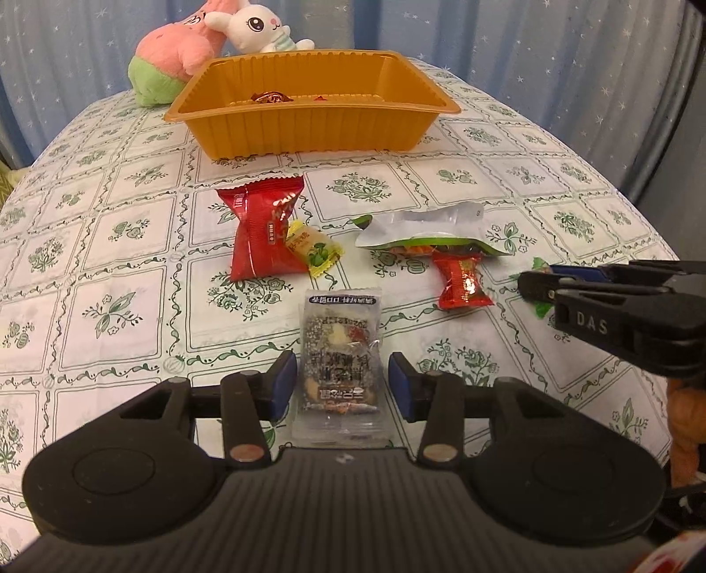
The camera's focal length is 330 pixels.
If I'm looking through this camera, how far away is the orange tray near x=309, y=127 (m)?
About 0.273m.
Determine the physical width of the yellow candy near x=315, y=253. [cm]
It's about 2.4cm across.
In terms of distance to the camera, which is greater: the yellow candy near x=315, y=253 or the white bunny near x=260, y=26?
I'd go with the white bunny.
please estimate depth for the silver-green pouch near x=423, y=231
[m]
0.207m, roughly.
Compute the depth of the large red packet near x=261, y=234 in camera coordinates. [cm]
Maybe 17.7cm.
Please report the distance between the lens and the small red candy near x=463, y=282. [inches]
About 7.5in from the camera.
